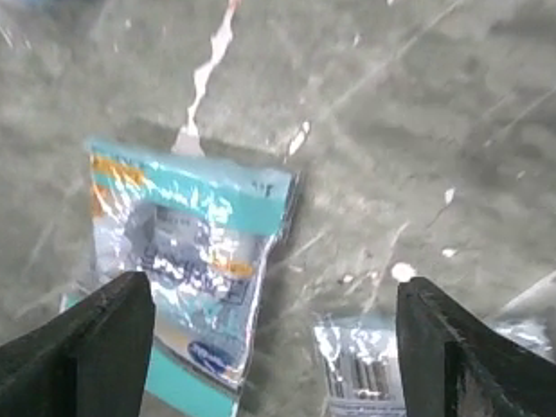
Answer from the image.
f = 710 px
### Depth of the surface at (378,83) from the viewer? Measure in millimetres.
204 mm

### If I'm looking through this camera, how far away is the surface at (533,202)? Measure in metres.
0.197 m

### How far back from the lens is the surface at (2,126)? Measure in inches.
10.2 in

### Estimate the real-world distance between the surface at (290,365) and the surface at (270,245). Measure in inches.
1.8 in

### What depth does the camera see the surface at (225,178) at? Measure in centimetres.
21.8 cm

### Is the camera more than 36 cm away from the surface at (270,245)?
no

